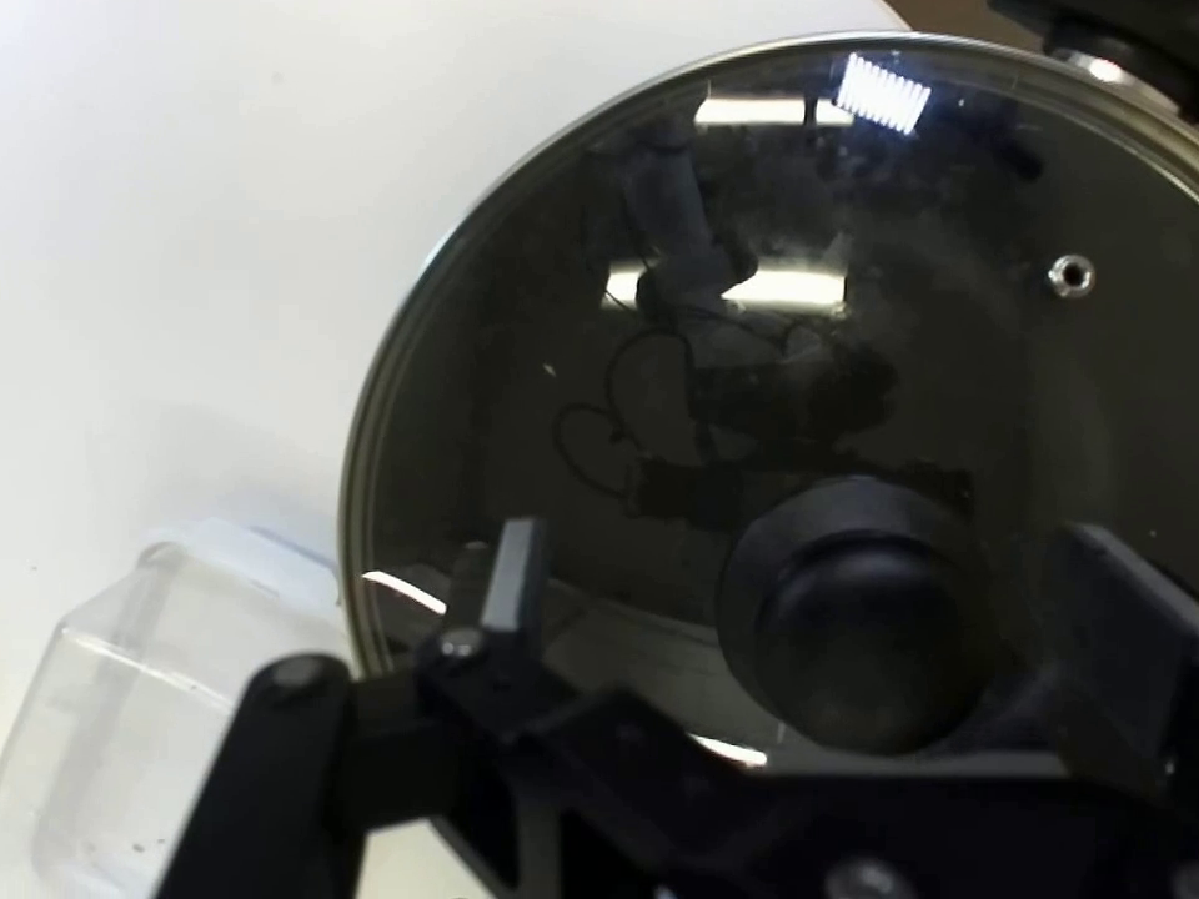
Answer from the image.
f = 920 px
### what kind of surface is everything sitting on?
It's a plain white tabletop or counter.

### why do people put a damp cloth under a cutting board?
It keeps the board from sliding around while you chop.

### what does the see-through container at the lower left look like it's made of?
It looks like clear plastic.

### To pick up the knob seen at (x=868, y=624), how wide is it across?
Maybe 2.1 in.

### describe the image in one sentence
A black gripper is positioned over a round, dark-looking glass lid with a black knob, with a clear plastic container beside it on a white surface.

